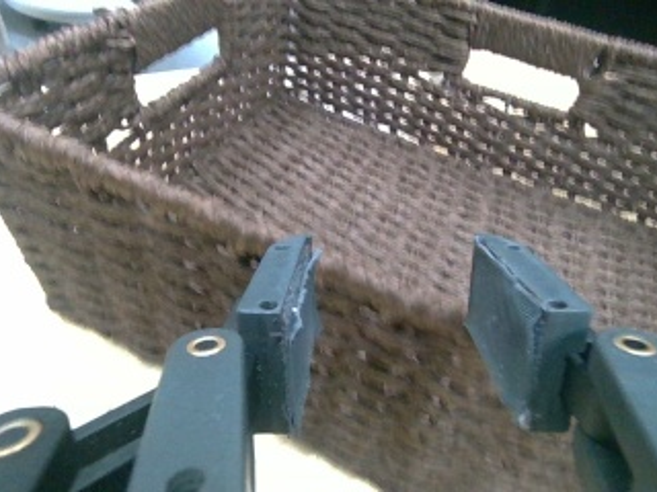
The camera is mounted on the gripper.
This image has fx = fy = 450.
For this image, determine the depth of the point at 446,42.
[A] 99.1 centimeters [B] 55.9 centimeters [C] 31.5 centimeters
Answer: [C]
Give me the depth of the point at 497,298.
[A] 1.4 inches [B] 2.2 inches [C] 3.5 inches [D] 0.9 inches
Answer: [C]
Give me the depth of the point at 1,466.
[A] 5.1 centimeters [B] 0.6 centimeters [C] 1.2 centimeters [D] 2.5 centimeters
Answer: [A]
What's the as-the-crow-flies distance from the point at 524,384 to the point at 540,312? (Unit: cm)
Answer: 1.4 centimeters
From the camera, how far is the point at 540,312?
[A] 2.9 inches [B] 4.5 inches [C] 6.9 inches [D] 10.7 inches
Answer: [A]
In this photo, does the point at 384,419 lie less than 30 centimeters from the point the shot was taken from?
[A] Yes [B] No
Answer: [A]
